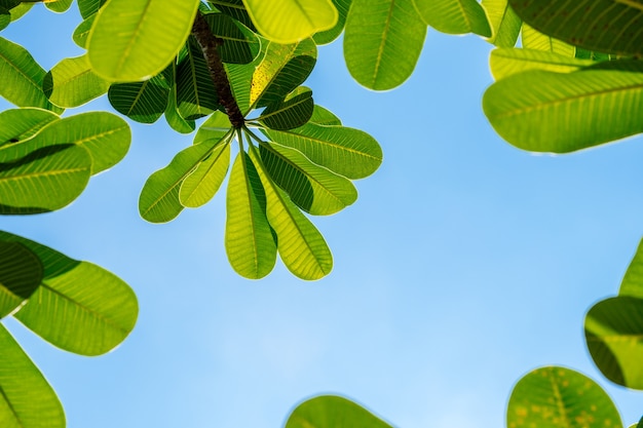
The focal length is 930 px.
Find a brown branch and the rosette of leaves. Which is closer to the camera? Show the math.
Brown branch: at (217, 69), depth ≈ 144.3 cm
Rosette of leaves: at (263, 143), depth ≈ 161.5 cm
Comparison: 144.3 < 161.5
Closer: brown branch
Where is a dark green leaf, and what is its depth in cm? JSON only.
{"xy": [289, 111], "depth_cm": 155.3}
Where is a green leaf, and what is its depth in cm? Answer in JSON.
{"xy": [294, 232], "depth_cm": 161.1}
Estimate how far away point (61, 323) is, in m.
1.166
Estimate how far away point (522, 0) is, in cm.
101.5
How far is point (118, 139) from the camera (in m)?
1.250
